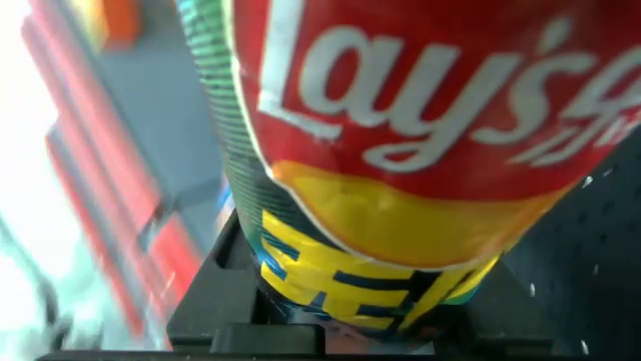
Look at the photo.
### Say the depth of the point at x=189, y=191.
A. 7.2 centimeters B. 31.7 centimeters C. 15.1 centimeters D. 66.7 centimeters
B. 31.7 centimeters

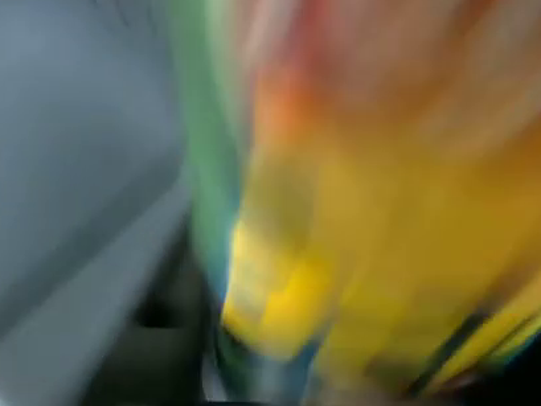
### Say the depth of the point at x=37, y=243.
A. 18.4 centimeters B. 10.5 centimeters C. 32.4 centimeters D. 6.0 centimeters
A. 18.4 centimeters

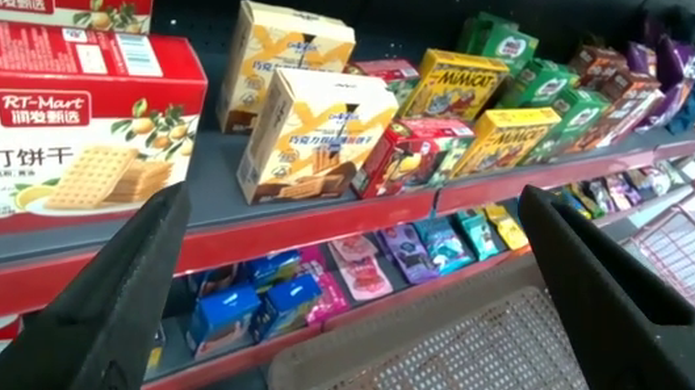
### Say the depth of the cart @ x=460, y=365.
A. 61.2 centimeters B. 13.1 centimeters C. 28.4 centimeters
A. 61.2 centimeters

